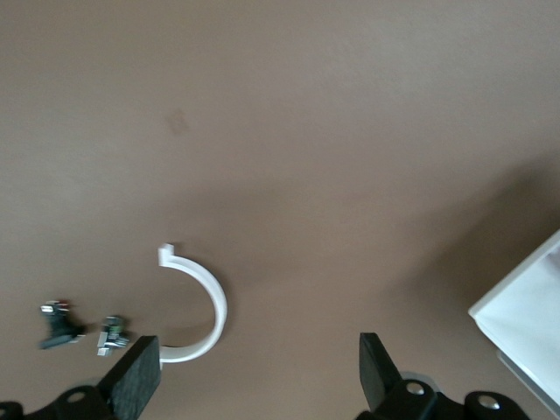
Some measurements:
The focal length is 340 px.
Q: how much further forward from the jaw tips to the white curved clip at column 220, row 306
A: 12.2 in
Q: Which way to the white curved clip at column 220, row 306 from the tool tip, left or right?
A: left
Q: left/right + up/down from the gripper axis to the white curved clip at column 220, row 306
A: left by 3.1 in and down by 3.8 in
